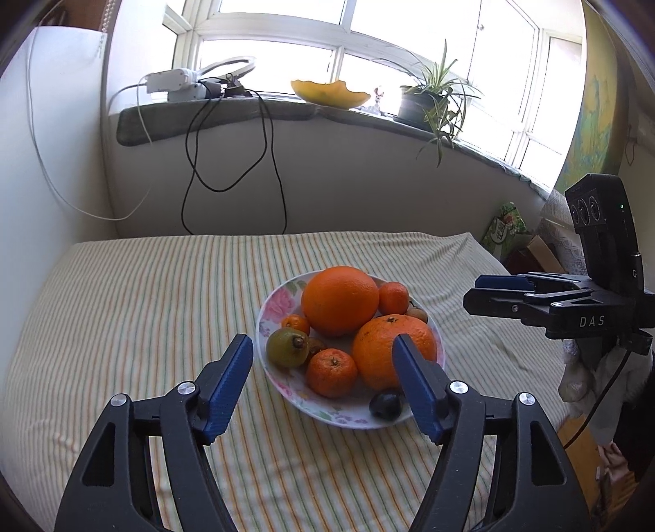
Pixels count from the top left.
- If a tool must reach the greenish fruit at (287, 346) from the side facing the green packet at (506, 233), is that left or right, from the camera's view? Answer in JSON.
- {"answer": "right"}
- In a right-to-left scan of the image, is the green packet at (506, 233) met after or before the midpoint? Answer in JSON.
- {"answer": "before"}
